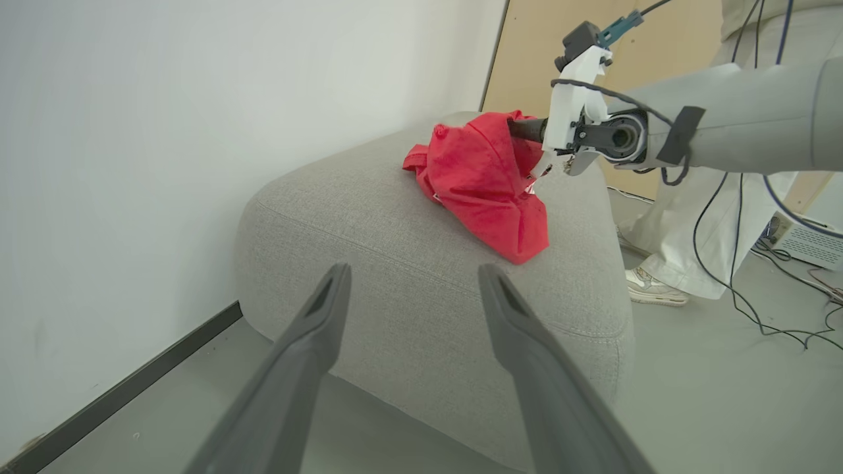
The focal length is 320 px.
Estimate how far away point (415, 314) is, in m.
0.363
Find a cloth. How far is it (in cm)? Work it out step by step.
Pixel: (472, 166)
Opposite edges: (448, 126), (547, 232)
Span in the image = √((547 − 448)² + (232 − 126)²) = 145 px
Real span ≈ 17.2 cm
Depth = focal length × real span / span in the image = 320 × 17.2 / 145 = 38.0 cm
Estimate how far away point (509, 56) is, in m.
1.405
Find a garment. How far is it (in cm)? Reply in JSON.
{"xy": [660, 232], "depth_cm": 87.2}
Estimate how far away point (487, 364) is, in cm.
34.5
